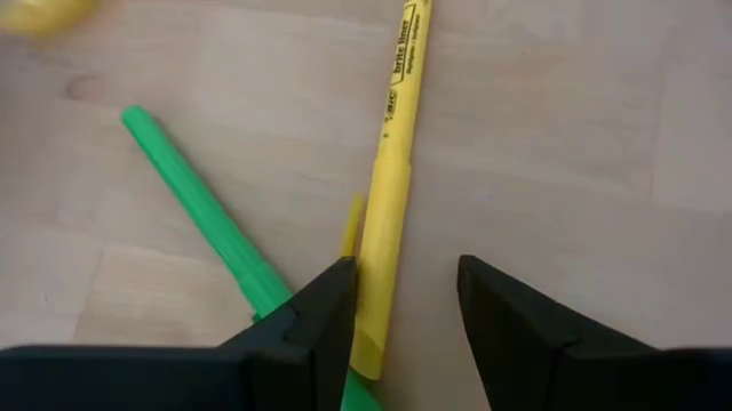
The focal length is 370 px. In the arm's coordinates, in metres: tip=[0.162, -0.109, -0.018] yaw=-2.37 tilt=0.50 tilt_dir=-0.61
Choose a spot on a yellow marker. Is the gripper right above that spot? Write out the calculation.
Yellow marker: pixel (387, 195)
Going straight down, the gripper lands at: (402, 270)
Gap right in the picture: about -0.005 m
Gap up in the picture: about 0.023 m
Picture right, in the arm's axes = (cos(yaw), sin(yaw)) = (cos(-2.37), sin(-2.37)) = (-0.717, -0.697)
Picture up, in the arm's axes = (-sin(yaw), cos(yaw)) = (0.697, -0.717)
Move = gap right * picture right + gap up * picture up = -0.005 * (-0.717, -0.697) + 0.023 * (0.697, -0.717) = (0.020, -0.013) m
Target = tip + move = (0.162, -0.109) + (0.020, -0.013) = (0.182, -0.122) m
Length of the move = sqrt(0.020^2 + (-0.013)^2) = 0.024 m
Lined up (within 0.02 m)? 0.024 >= 0.02, so no
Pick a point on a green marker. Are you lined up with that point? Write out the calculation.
Green marker: pixel (206, 214)
Going straight down, the gripper lands at: (402, 270)
Gap right in the picture: about -0.060 m
Gap up in the picture: about 0.017 m
Picture right, in the arm's axes = (cos(yaw), sin(yaw)) = (cos(-2.37), sin(-2.37)) = (-0.717, -0.697)
Picture up, in the arm's axes = (-sin(yaw), cos(yaw)) = (0.697, -0.717)
Move = gap right * picture right + gap up * picture up = -0.060 * (-0.717, -0.697) + 0.017 * (0.697, -0.717) = (0.055, 0.030) m
Target = tip + move = (0.162, -0.109) + (0.055, 0.030) = (0.217, -0.079) m
Length of the move = sqrt(0.055^2 + 0.030^2) = 0.063 m
Lined up (within 0.02 m)? 0.063 >= 0.02, so no
